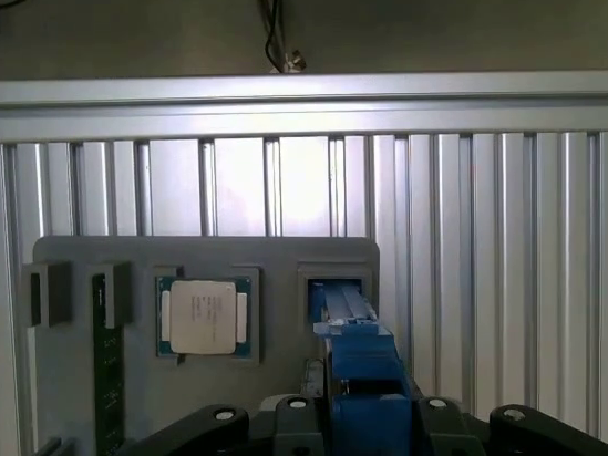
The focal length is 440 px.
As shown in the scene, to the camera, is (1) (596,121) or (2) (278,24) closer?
(1) (596,121)

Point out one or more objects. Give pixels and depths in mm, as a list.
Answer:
- blue carrier (351, 335): 125 mm
- small square silver chip (202, 317): 248 mm

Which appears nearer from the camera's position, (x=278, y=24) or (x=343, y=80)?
(x=343, y=80)

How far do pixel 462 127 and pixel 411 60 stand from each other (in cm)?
90.2

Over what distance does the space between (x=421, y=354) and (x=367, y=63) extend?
0.951 m

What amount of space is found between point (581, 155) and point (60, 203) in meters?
0.323

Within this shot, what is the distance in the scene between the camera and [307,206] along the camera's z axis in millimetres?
268

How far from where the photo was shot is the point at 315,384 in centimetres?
12.7

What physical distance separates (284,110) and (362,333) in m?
0.178

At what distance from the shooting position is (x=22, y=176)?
0.271m

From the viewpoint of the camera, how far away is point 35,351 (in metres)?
0.266

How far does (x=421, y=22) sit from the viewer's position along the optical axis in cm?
107.7

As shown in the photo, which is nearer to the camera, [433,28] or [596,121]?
[596,121]

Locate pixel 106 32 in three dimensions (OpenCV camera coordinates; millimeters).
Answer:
(-487, -483, 1103)

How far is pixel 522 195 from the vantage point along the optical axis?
0.265 m

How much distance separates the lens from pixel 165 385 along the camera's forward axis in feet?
0.868

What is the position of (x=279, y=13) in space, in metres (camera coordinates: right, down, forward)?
(-0.059, -0.528, 1.087)

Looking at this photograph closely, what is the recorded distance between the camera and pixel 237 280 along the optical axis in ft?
0.824
